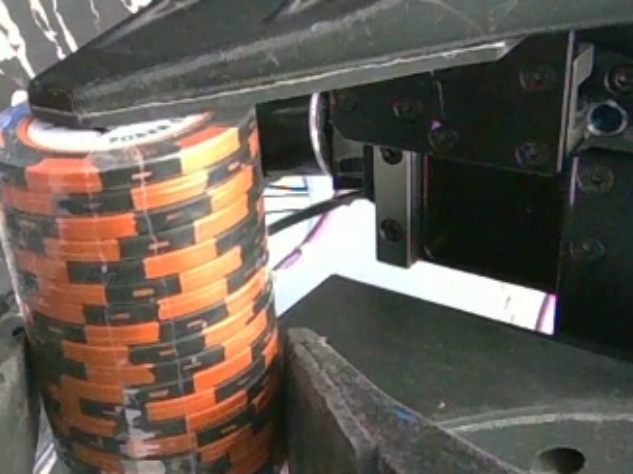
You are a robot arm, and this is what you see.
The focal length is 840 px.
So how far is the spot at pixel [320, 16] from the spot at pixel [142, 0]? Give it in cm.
38cm
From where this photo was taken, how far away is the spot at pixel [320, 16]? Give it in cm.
12cm
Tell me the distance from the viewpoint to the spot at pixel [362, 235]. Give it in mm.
698mm
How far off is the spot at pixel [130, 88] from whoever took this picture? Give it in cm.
11cm
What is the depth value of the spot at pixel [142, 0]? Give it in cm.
47cm
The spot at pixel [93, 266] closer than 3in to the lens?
no
